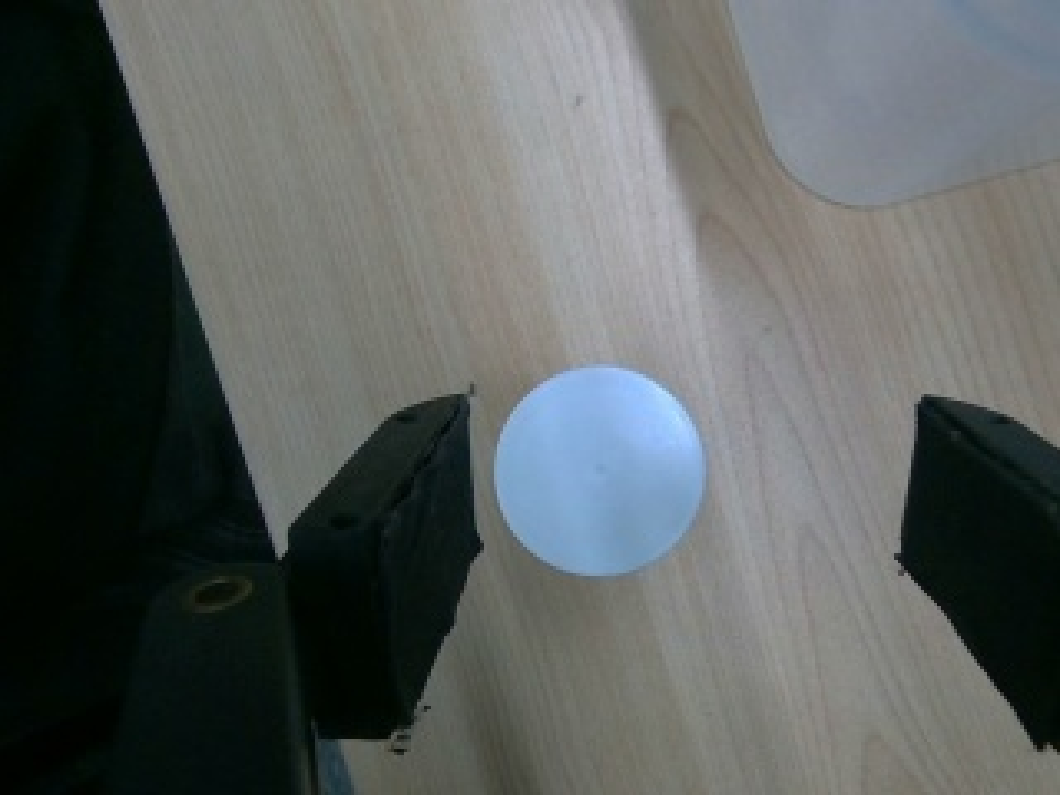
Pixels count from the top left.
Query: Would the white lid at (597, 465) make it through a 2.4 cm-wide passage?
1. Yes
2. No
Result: 2
